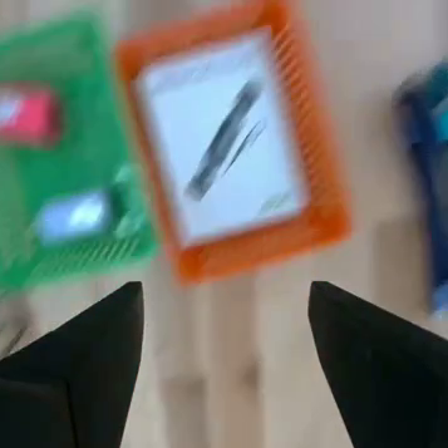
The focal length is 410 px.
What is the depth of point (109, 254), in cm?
28.0
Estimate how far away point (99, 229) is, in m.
0.28
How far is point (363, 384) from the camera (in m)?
0.08
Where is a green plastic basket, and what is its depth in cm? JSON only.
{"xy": [34, 149], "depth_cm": 30.9}
